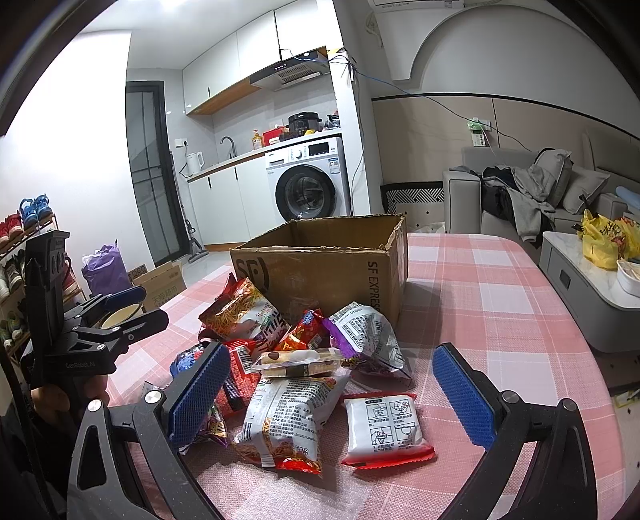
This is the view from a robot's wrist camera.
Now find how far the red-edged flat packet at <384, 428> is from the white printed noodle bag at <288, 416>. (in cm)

About 7.7 cm.

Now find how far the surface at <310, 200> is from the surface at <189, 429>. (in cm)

About 230.5 cm.

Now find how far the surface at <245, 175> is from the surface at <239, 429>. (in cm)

About 276.2 cm.

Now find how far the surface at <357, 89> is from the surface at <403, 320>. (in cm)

About 217.1 cm.

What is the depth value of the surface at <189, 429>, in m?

Estimated at 0.062 m.

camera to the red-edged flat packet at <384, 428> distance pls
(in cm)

16.6 cm or so.

